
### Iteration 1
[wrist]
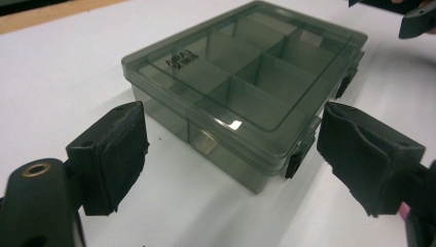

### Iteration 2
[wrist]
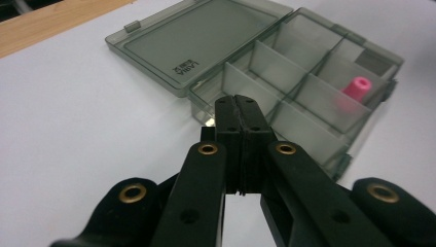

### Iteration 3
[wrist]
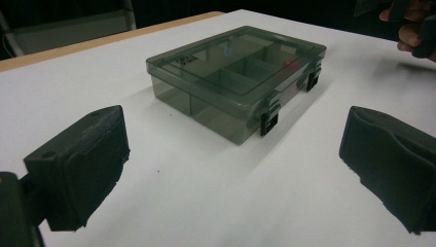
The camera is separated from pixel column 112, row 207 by 155 millimetres.
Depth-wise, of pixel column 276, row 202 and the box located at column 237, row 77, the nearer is pixel column 276, row 202.
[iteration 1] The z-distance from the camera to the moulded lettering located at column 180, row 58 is 176 millimetres.
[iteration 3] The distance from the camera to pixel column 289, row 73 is 231 millimetres.
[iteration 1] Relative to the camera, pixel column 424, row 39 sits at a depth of 363 millimetres.
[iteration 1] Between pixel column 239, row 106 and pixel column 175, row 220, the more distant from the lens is pixel column 239, row 106.
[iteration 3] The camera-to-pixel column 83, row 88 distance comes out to 276 millimetres.
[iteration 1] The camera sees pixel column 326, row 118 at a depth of 89 millimetres.
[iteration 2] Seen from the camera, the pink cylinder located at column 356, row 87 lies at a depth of 217 millimetres.
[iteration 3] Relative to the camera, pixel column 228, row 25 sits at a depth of 534 millimetres.
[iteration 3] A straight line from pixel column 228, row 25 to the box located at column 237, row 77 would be 357 millimetres long.
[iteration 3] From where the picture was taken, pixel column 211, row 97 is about 197 millimetres away.
